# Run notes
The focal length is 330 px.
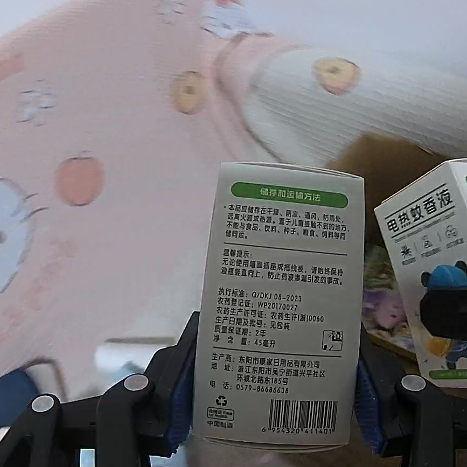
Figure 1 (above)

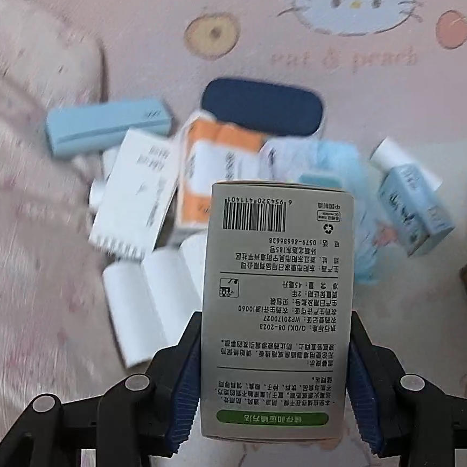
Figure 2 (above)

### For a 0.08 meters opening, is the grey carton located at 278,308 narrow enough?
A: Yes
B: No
A

